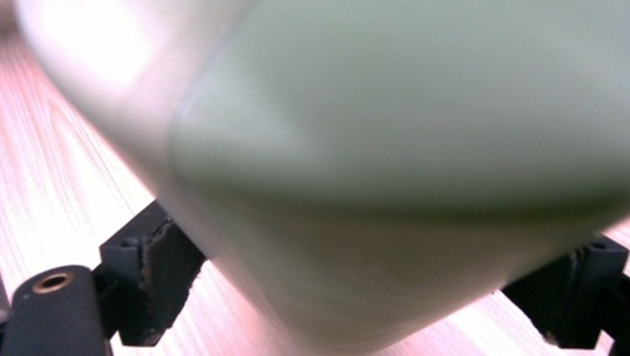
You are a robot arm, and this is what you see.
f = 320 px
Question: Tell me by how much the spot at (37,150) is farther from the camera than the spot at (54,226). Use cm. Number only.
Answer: 3.6

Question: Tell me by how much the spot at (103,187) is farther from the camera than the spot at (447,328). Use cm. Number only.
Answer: 5.1

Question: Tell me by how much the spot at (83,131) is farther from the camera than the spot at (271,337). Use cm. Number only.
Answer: 8.4

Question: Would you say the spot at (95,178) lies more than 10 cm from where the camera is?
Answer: Yes.

